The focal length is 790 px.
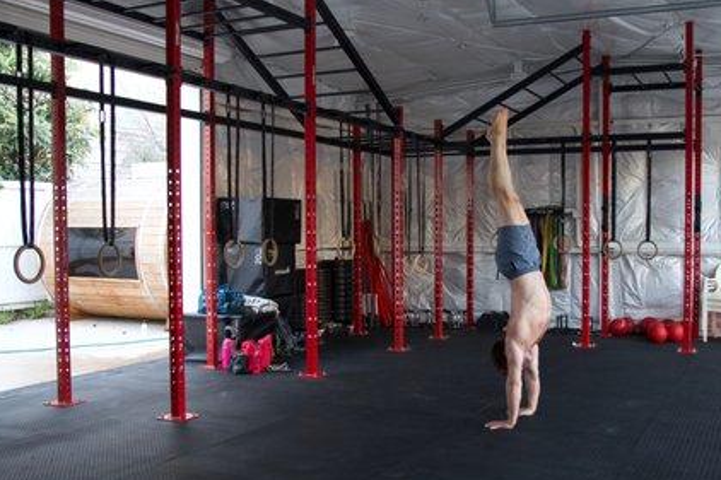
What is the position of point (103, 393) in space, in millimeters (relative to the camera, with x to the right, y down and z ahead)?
(-1922, 1156, 6052)

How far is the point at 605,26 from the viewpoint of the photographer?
7.64m

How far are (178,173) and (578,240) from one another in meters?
6.03

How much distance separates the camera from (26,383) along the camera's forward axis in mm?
6712

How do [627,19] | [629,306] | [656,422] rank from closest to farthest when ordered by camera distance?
[656,422] → [627,19] → [629,306]

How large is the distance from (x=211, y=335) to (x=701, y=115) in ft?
18.7

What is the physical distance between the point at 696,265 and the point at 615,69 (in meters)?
2.28

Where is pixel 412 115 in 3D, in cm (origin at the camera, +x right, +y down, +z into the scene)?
(71, -169, 1078)

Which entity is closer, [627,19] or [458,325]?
[627,19]

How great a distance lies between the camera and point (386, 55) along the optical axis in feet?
29.0

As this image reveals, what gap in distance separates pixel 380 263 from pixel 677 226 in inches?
142

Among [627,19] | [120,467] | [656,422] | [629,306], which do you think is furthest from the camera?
[629,306]

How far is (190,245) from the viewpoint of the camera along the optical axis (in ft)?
28.2

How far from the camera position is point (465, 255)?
10.5 metres

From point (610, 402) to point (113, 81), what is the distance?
4.08m

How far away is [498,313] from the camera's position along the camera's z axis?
9.75m

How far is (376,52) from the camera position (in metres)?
8.70

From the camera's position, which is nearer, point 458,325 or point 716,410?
point 716,410

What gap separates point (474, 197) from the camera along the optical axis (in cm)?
1038

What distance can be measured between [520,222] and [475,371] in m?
2.36

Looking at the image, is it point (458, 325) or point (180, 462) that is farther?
point (458, 325)

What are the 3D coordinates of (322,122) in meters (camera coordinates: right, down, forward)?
(-0.48, -1.48, 10.08)

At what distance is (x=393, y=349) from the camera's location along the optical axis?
26.1ft
